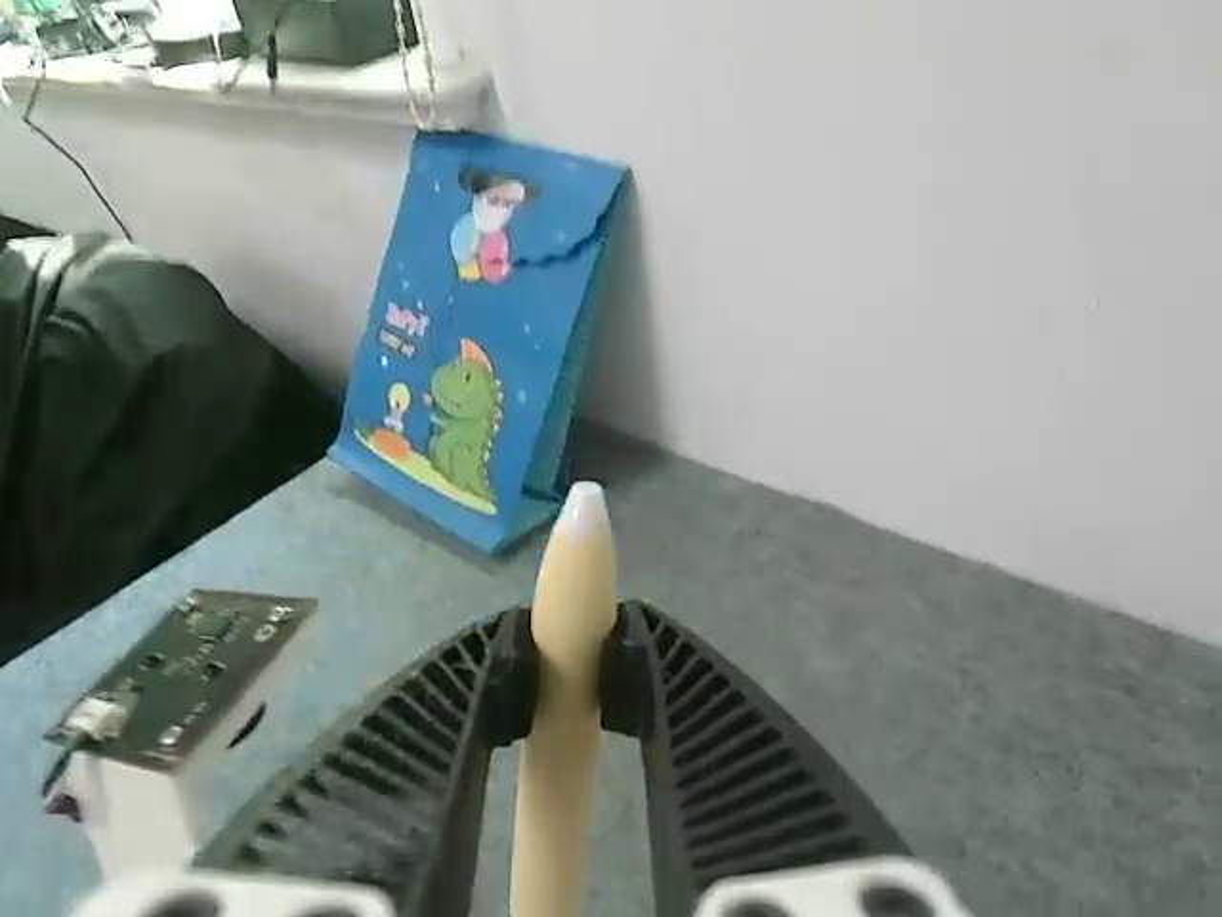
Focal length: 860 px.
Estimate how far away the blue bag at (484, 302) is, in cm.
62.2
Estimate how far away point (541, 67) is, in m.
0.586
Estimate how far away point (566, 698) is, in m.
0.125
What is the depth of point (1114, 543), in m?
0.485
